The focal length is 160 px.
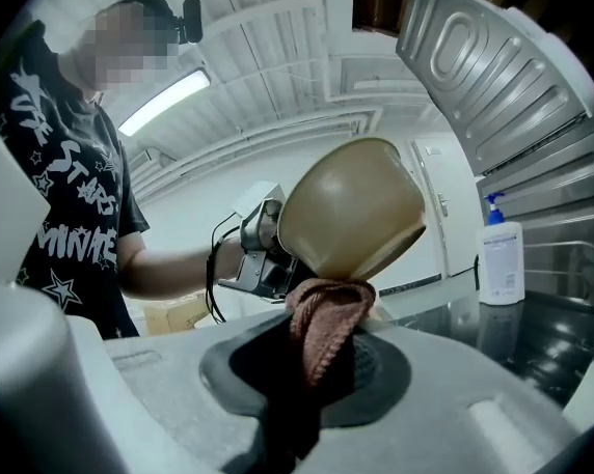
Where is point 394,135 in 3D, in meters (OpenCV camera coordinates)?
(1.433, -1.518, 1.848)

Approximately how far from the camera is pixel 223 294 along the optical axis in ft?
6.470

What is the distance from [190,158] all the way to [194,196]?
0.661 m

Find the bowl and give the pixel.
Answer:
(350,212)

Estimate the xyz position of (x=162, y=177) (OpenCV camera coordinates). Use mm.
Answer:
(-2334, -1006, 2160)

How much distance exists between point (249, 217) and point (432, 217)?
2415mm

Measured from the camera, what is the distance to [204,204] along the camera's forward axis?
90.93 inches

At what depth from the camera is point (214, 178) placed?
7.587ft

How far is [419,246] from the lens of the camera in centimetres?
171.2

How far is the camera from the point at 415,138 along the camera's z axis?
176.6 cm

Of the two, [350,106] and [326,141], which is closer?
[350,106]

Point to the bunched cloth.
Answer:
(326,313)

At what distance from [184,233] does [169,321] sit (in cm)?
142.3

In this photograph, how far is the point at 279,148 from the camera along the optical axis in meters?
2.131

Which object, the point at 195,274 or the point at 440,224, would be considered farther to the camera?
the point at 440,224

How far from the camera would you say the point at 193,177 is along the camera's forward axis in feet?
7.655

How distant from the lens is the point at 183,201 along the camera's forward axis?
2.414 meters

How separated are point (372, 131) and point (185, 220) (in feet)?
10.770

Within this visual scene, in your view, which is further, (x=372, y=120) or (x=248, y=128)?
(x=248, y=128)
